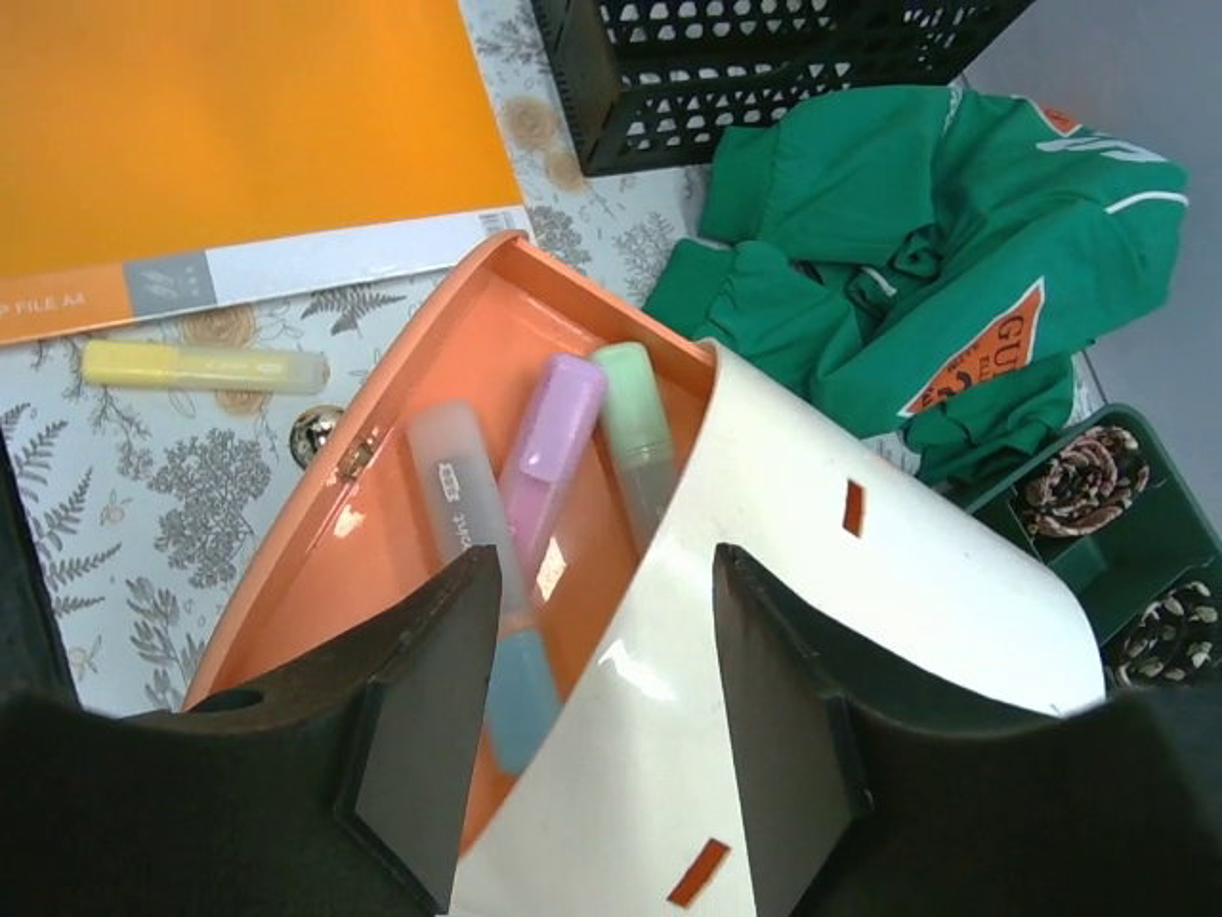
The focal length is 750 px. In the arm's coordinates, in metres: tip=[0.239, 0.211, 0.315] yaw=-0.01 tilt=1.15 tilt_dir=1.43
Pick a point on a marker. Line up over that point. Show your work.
Marker: at (562, 411)
Going straight down, the gripper lands at: (526, 600)
Gap right in the image ≈ 0.010 m
Gap up in the image ≈ 0.064 m
Image right, in the arm's axes = (cos(yaw), sin(yaw)) = (cos(-0.01), sin(-0.01)) = (1.000, -0.010)
Image up, in the arm's axes = (-sin(yaw), cos(yaw)) = (0.010, 1.000)
Move = gap right × image right + gap up × image up = 0.010 × (1.000, -0.010) + 0.064 × (0.010, 1.000) = (0.011, 0.064) m
Goal = tip + move = (0.239, 0.211) + (0.011, 0.064) = (0.250, 0.275) m
Distance to move = √(0.011² + 0.064²) = 0.065 m
Lined up to begin with (within 0.02 m)? 0.065 ≥ 0.02, so no
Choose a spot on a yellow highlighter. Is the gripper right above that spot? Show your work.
Yellow highlighter: at (128, 363)
Going straight down, the gripper lands at: (526, 600)
Gap right in the image ≈ -0.185 m
Gap up in the image ≈ 0.130 m
Image right, in the arm's axes = (cos(yaw), sin(yaw)) = (cos(-0.01), sin(-0.01)) = (1.000, -0.010)
Image up, in the arm's axes = (-sin(yaw), cos(yaw)) = (0.010, 1.000)
Move = gap right × image right + gap up × image up = -0.185 × (1.000, -0.010) + 0.130 × (0.010, 1.000) = (-0.184, 0.132) m
Goal = tip + move = (0.239, 0.211) + (-0.184, 0.132) = (0.055, 0.343) m
Distance to move = √((-0.184)² + 0.132²) = 0.226 m
Lined up (within 0.02 m)? 0.226 ≥ 0.02, so no
